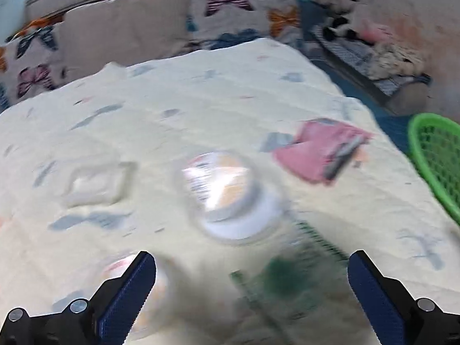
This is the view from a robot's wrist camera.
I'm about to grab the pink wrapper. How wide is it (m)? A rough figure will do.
around 0.06 m
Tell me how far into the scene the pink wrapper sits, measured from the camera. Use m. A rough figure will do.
around 0.24 m
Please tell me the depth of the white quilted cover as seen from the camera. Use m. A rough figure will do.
around 0.35 m
